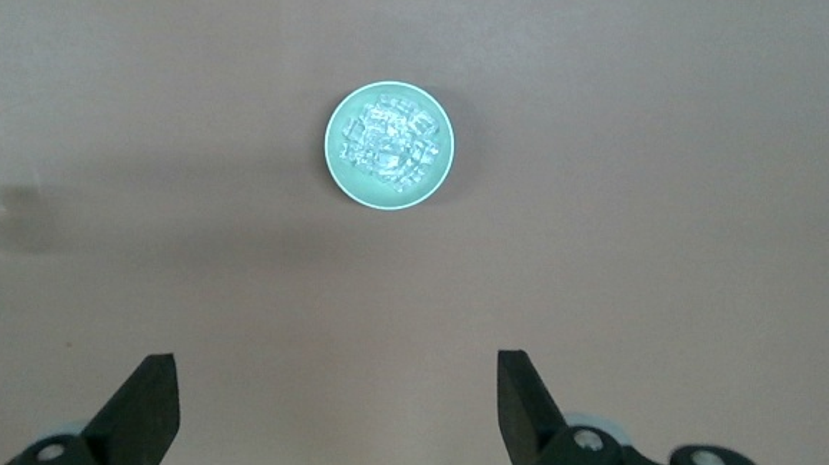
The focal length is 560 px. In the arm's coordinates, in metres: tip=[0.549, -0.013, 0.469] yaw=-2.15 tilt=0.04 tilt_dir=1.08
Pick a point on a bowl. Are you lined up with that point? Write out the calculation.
Bowl: at (390, 145)
Where the gripper would land: (376, 167)
Error right in the image: about 0.015 m
Error up in the image: about 0.024 m
Image right, in the arm's axes = (cos(yaw), sin(yaw)) = (cos(-2.15), sin(-2.15)) = (-0.547, -0.837)
Image up, in the arm's axes = (-sin(yaw), cos(yaw)) = (0.837, -0.547)
Move = error right * image right + error up * image up = 0.015 * (-0.547, -0.837) + 0.024 * (0.837, -0.547) = (0.012, -0.026) m
Target = tip + move = (0.549, -0.013) + (0.012, -0.026) = (0.561, -0.039) m
Length of the move = sqrt(0.012^2 + (-0.026)^2) = 0.029 m
Lined up (within 0.02 m)? 0.029 >= 0.02, so no
